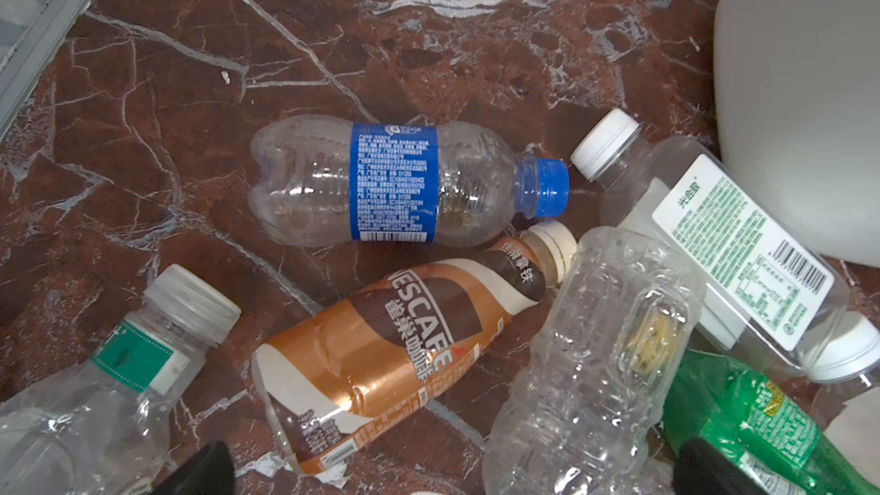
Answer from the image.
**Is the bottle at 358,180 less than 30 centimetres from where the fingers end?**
Yes.

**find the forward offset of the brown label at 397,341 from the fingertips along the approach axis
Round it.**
~8 centimetres.

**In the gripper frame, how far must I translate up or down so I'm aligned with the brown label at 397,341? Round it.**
Down 4 centimetres.

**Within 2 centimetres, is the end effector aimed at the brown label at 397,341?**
No.

